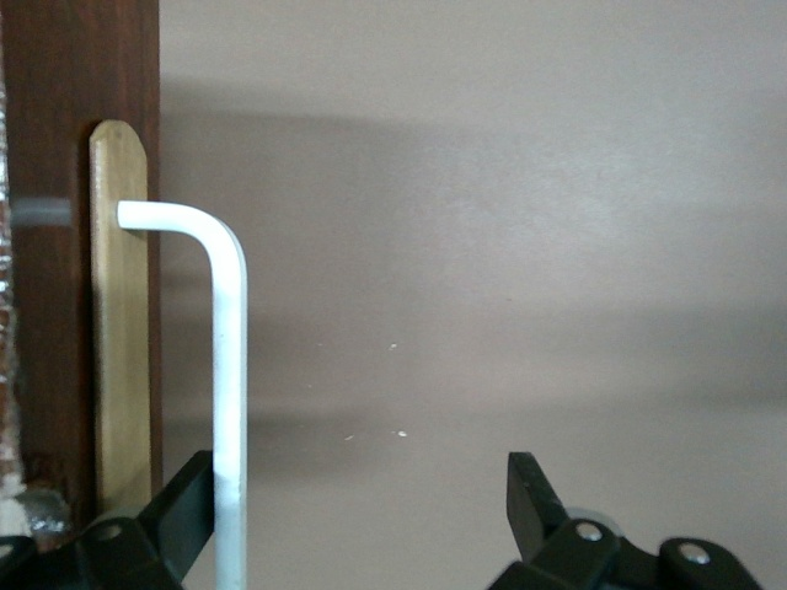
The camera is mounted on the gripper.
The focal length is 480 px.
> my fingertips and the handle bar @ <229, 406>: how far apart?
roughly 6.1 centimeters
